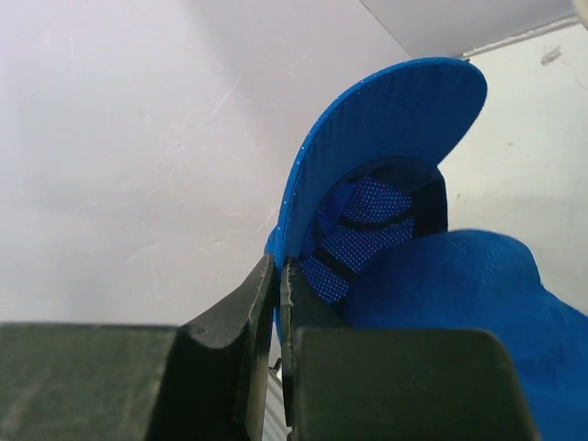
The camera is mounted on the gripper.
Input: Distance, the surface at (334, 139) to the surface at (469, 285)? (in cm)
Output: 15.1 cm.
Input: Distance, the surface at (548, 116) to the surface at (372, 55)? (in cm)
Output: 38.0 cm.
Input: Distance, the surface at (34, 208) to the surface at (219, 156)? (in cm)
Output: 28.9 cm.
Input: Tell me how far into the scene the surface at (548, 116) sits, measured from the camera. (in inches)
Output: 19.3 in.
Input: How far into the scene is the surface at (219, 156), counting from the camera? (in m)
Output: 0.633 m.
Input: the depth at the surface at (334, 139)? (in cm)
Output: 15.8 cm.
